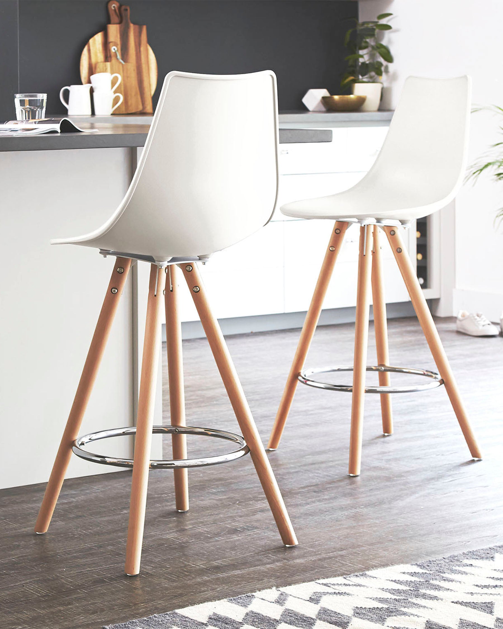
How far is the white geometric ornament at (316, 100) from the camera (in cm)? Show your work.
Opposite edges: (304, 95), (329, 95)
Physical size across the line of sight ~ 14.2 cm
Size in pixels = 329 - 304 = 25 px
Focal length ~ 1500 px
Depth = focal length * physical size / size in pixels = 1500 * 14.2 / 25 = 852.0 cm
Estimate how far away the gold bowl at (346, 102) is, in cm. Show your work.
Opposite edges: (321, 101), (365, 101)
Physical size across the line of sight ~ 24.0 cm
Size in pixels = 365 - 321 = 44 px
Depth = focal length * physical size / size in pixels = 1500 * 24.0 / 44 = 818.2 cm
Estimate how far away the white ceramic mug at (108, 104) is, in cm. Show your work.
Opposite edges: (93, 99), (123, 99)
Physical size across the line of sight ~ 15.1 cm
Size in pixels = 123 - 93 = 30 px
Depth = focal length * physical size / size in pixels = 1500 * 15.1 / 30 = 755.0 cm
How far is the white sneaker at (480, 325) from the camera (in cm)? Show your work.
Opposite edges: (456, 322), (499, 330)
Physical size across the line of sight ~ 21.8 cm
Size in pixels = sqrt((499 - 456)**2 + (330 - 322)**2) = 44 px
Depth = focal length * physical size / size in pixels = 1500 * 21.8 / 44 = 743.2 cm
